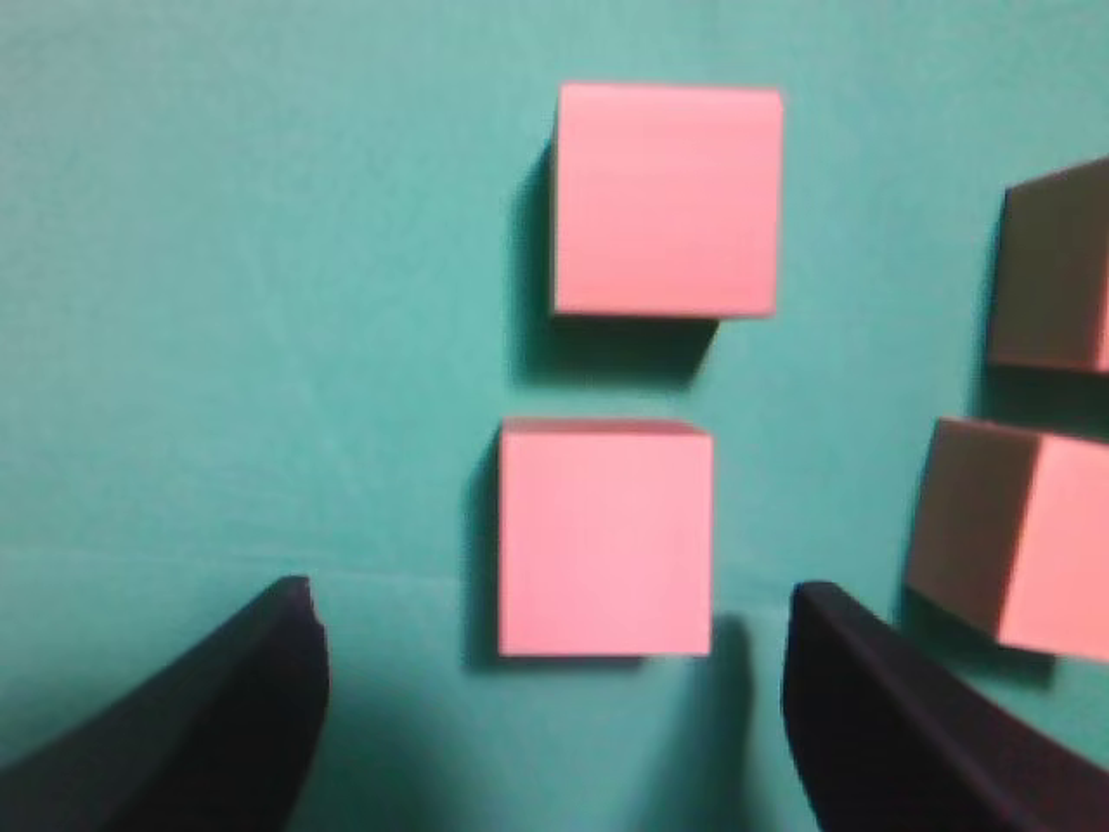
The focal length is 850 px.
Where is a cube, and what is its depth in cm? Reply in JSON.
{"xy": [607, 538], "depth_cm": 11.8}
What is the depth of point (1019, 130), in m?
0.145
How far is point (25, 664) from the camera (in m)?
0.144
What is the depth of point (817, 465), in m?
0.148
